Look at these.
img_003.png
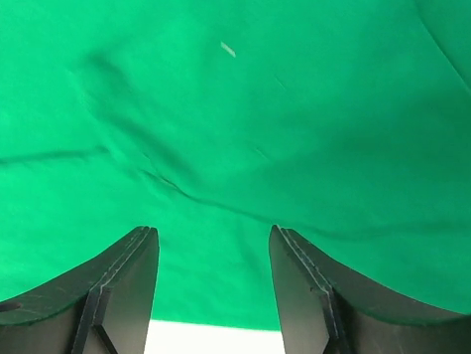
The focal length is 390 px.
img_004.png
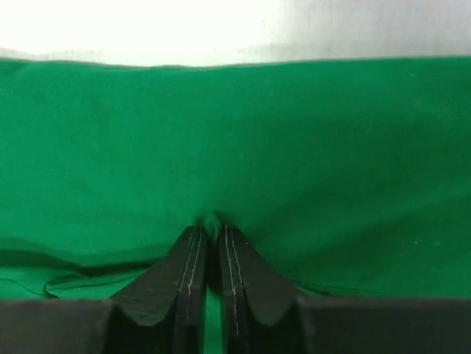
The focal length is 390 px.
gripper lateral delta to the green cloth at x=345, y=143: Right by 45 mm.
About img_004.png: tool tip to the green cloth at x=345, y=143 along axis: 8 mm.
